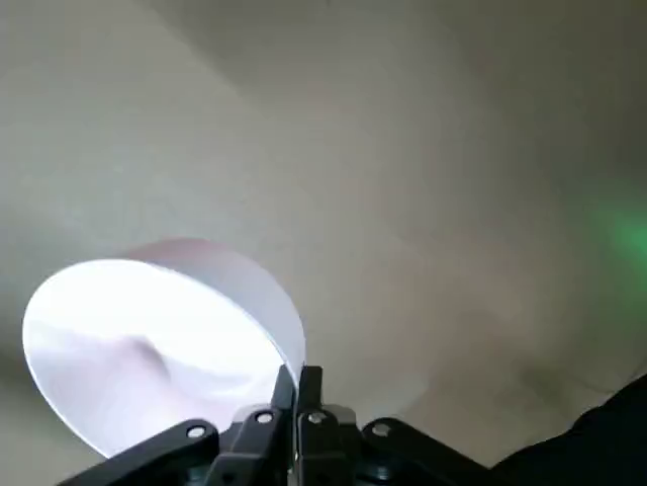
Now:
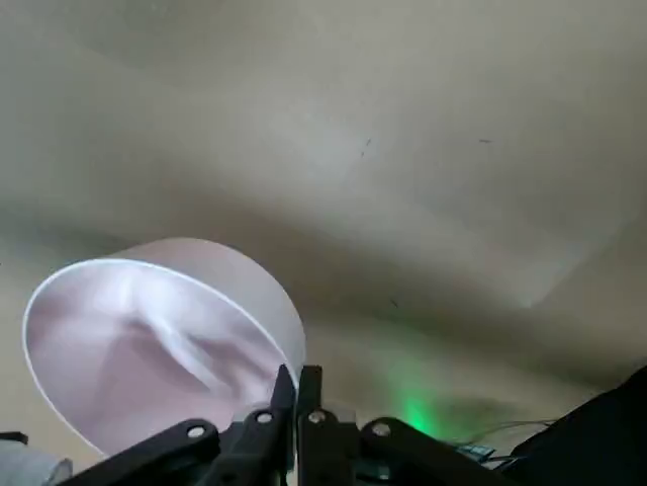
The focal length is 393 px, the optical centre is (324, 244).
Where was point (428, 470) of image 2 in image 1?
on the gripper
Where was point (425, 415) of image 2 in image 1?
out of view
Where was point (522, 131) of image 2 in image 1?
[331, 332]
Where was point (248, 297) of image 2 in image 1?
moved
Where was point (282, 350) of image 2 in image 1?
moved
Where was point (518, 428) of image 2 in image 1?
out of view
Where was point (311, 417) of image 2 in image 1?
on the gripper
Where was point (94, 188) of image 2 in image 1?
out of view
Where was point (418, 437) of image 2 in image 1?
on the gripper
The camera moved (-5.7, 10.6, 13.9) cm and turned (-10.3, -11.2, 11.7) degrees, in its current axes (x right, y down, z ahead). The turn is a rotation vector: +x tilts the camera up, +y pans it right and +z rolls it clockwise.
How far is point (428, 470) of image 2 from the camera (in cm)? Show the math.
Match in image 1: it moves with the camera, so can't triangulate
Depth: about 8.6 cm
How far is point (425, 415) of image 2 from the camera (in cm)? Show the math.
Match in image 1: out of view, so can't triangulate
Depth: about 63.3 cm
